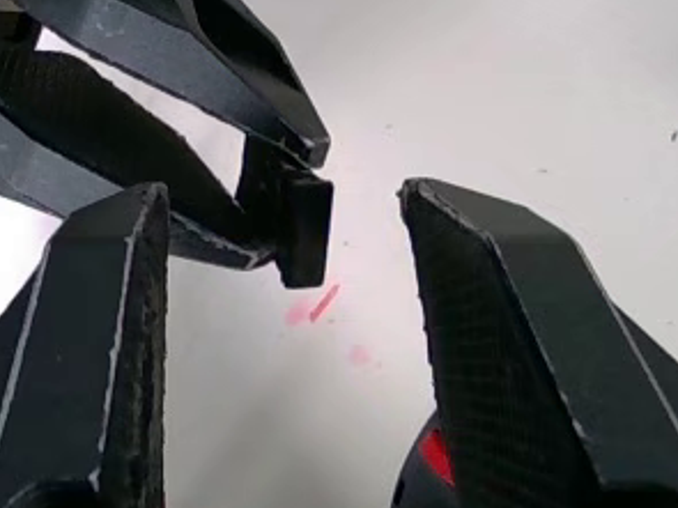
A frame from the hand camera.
Next, the distance between the surface at (x=33, y=401) and the surface at (x=561, y=357). No need to be exact.
4 cm
Compute the norm of the vector from the surface at (x=12, y=74) to the surface at (x=417, y=44). No need to be exact.
19 cm
how far is it the surface at (x=244, y=58) to the surface at (x=155, y=426)
No need to be exact.
5 cm
Quick one: depth of the surface at (x=244, y=58)? No need to be exact.
10 cm
